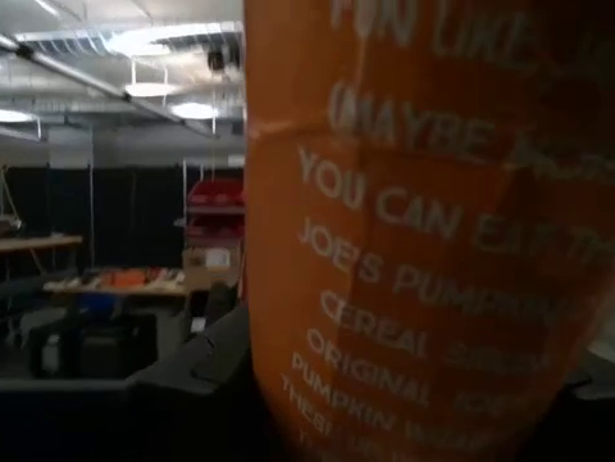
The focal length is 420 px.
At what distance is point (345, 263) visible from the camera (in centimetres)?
5.5

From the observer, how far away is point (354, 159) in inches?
1.97

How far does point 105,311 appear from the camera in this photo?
10.195 ft

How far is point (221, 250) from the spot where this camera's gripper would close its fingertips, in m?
2.684

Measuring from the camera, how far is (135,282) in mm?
2875

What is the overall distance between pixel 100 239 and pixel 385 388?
4.880 meters

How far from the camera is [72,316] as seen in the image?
3.005m

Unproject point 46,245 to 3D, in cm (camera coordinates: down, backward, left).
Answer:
(12.8, -370.1, 224.5)

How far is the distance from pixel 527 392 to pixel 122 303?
11.114 feet

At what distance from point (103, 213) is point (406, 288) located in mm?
4975

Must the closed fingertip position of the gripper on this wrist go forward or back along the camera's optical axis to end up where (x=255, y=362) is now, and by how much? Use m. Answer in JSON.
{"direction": "back", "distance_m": 0.038}

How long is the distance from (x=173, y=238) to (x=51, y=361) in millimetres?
1932

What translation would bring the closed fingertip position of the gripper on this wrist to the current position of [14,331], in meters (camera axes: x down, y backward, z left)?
(0.859, -3.637, 2.566)

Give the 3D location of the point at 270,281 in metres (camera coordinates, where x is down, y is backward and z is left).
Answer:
(0.008, -0.066, 0.006)

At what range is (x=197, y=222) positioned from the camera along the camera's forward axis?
450.3 cm

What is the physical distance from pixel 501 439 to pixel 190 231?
15.048 feet

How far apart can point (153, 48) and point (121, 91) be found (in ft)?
2.830

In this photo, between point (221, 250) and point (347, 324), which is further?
point (221, 250)

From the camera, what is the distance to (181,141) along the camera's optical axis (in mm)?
4941

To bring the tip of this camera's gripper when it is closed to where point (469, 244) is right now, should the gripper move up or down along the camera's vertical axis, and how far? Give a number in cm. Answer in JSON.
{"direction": "up", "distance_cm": 1.8}

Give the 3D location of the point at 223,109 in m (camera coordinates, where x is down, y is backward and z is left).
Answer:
(-1.443, -5.024, 0.992)

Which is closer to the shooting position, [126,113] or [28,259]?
[28,259]

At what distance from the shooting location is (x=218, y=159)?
193.01 inches

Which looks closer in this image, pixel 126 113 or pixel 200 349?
pixel 200 349

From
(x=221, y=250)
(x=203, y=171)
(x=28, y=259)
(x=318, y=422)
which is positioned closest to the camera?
(x=318, y=422)

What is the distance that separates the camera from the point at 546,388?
0.190ft

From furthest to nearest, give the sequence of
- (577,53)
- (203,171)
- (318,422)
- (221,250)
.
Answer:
(203,171)
(221,250)
(318,422)
(577,53)
